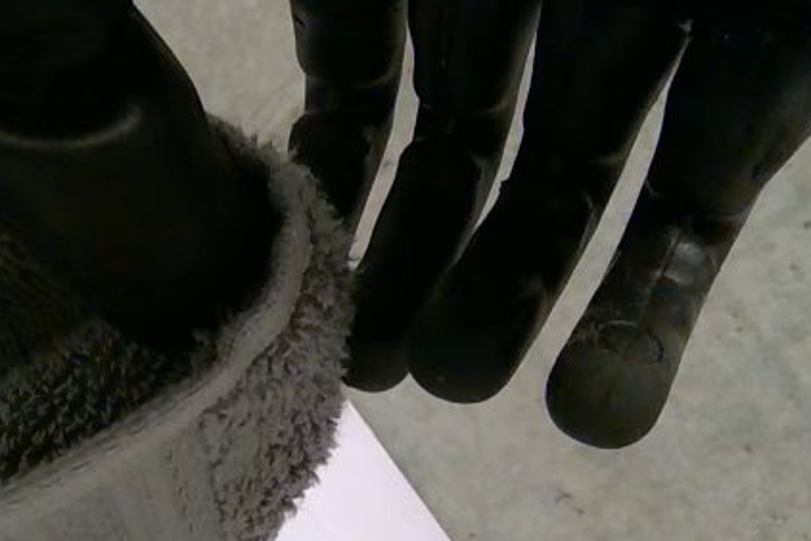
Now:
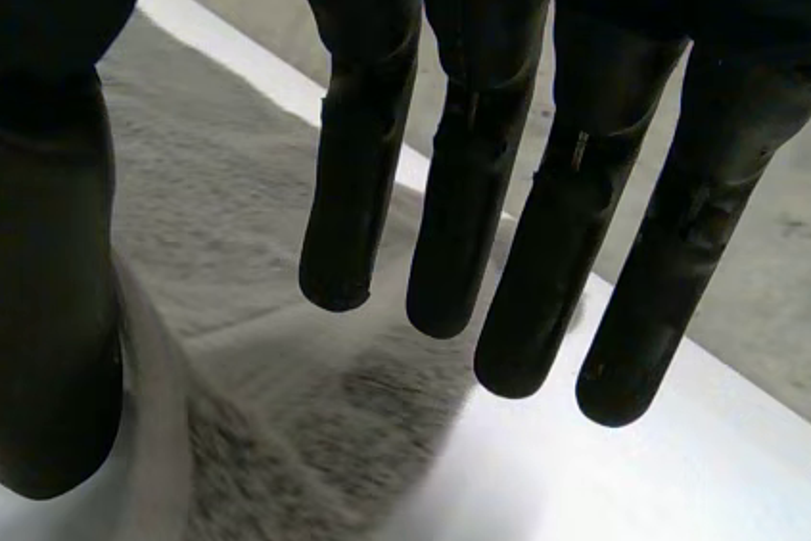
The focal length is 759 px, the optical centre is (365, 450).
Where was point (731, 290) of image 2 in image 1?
[504, 527]
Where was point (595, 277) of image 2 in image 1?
[400, 477]
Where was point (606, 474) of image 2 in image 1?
out of view
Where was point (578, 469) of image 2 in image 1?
out of view
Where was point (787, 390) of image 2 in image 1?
out of view
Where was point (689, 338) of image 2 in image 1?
out of view
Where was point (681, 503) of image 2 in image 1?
out of view
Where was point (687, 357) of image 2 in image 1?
out of view
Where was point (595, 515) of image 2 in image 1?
out of view
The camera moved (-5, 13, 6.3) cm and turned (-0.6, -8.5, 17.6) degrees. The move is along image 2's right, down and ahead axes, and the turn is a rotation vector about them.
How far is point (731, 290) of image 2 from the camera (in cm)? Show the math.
Match in image 1: (504, 527)
Lens distortion: small
Without the rotation = (504, 527) rotated by (0.6, 8.5, -17.6) degrees = (639, 457)
Disparity in y = 457 − 290 = 167 px
Pixels from centre = 457 − 450 = 7 px
Depth = (focal length × move down − pixels from centre × move ahead) / disparity = (759 × 13 − 7 × 6.3) / 167 = (9867 − 44.1) / 167 = 9822.9 / 167 = 58.8 cm
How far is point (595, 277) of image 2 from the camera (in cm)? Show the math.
Match in image 1: (400, 477)
Lens distortion: small
Without the rotation = (400, 477) rotated by (0.6, 8.5, -17.6) degrees = (518, 440)
Disparity in y = 440 − 277 = 163 px
Pixels from centre = 440 − 450 = -10 px
Depth = (focal length × move down − pixels from centre × move ahead) / disparity = (759 × 13 − (-10) × 6.3) / 163 = (9867 − (-63)) / 163 = 9930 / 163 = 60.9 cm
